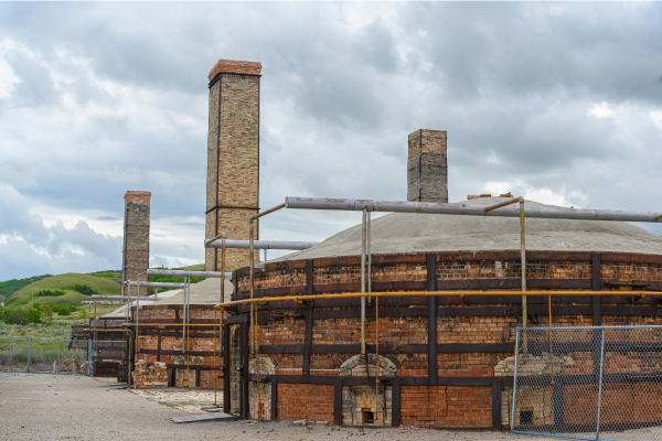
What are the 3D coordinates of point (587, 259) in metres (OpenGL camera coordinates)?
(4.36, -0.67, -11.31)

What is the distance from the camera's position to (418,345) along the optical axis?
37.0 feet

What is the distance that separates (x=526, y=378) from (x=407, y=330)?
2104 mm

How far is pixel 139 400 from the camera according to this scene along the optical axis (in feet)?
59.6

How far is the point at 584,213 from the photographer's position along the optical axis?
42.4 feet

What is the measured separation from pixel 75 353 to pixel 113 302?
230 inches

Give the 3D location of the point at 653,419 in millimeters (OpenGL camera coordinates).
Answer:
(5467, -3374, -11273)

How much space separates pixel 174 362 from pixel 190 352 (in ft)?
2.72

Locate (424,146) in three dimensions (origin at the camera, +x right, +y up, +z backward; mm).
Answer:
(3450, 2756, -24625)

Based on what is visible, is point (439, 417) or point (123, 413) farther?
point (123, 413)

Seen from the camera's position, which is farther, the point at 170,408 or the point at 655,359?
the point at 170,408

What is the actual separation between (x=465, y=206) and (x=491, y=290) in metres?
2.06

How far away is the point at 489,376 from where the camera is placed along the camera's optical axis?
11070 millimetres

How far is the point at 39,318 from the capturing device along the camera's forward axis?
181 ft

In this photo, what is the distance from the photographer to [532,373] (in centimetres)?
1105

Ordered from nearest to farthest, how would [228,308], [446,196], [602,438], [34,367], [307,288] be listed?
[602,438] < [307,288] < [228,308] < [446,196] < [34,367]

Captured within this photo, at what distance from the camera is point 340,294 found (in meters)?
11.6

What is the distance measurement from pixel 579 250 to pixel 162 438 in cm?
770

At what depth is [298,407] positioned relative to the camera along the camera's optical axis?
478 inches

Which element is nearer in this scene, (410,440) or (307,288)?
(410,440)

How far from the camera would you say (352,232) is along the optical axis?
54.7 ft

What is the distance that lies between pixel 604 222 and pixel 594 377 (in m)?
5.89

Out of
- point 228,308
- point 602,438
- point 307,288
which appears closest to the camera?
point 602,438
